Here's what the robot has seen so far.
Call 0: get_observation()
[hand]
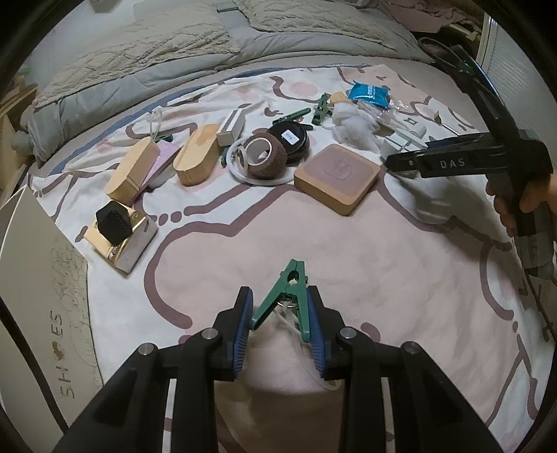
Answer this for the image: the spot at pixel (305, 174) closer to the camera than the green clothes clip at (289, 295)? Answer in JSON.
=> {"answer": false}
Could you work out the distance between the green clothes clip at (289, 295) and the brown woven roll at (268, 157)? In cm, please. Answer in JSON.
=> {"answer_cm": 12.2}
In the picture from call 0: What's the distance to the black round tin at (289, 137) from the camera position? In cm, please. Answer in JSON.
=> {"answer_cm": 20.3}
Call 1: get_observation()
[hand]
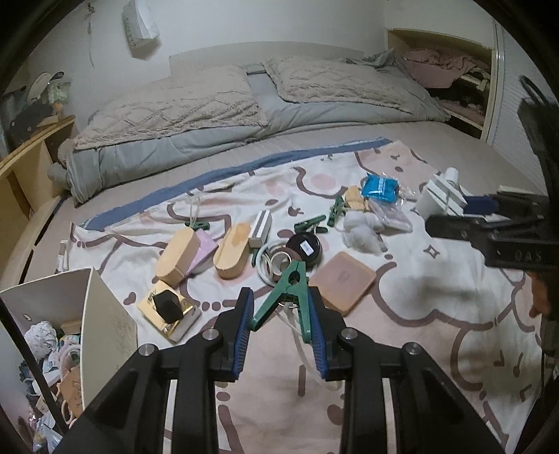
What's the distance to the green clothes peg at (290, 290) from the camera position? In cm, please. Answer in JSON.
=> {"answer_cm": 11.6}
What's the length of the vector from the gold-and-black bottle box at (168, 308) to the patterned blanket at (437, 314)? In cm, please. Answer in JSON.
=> {"answer_cm": 32.3}
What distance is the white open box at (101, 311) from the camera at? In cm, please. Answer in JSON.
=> {"answer_cm": 15.2}
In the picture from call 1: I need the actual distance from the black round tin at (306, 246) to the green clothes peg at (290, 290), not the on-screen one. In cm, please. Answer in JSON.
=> {"answer_cm": 16.9}
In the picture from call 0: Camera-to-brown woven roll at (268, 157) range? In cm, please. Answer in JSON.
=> {"answer_cm": 17.9}
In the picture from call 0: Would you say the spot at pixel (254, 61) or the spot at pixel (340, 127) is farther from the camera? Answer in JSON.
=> {"answer": "spot at pixel (254, 61)"}
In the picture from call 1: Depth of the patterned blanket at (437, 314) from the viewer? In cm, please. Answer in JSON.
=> {"answer_cm": 20.4}
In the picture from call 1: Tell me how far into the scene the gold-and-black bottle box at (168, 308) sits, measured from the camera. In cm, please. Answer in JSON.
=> {"answer_cm": 20.8}
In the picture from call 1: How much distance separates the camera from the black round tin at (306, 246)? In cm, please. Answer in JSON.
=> {"answer_cm": 28.0}
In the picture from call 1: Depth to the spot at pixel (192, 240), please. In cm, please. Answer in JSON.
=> {"answer_cm": 29.1}
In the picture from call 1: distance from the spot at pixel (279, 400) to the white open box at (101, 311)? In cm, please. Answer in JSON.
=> {"answer_cm": 19.6}
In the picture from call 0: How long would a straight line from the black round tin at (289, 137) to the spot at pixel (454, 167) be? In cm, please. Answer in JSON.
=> {"answer_cm": 15.8}
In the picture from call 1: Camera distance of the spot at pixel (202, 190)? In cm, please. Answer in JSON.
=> {"answer_cm": 39.4}
